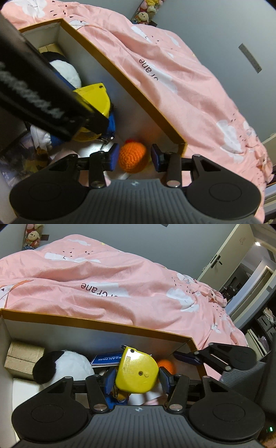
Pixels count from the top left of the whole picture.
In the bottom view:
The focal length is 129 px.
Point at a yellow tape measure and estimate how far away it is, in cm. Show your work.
Pixel: (138, 372)
Edge pixels: (131, 393), (144, 353)
Apparent size = √((144 - 131)² + (393 - 353)²) = 42 px
Physical size ≈ 4.8 cm
Distance from the camera = focal length × physical size / apparent size = 129 × 4.8 / 42 = 14.7 cm
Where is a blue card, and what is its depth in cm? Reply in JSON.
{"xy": [107, 359], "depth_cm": 17.6}
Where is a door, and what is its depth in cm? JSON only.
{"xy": [222, 258], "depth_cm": 133.2}
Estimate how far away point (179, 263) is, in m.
1.556
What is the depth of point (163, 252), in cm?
144.3
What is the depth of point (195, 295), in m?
0.730
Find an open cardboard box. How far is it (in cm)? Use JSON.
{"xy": [96, 325], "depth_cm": 14.0}
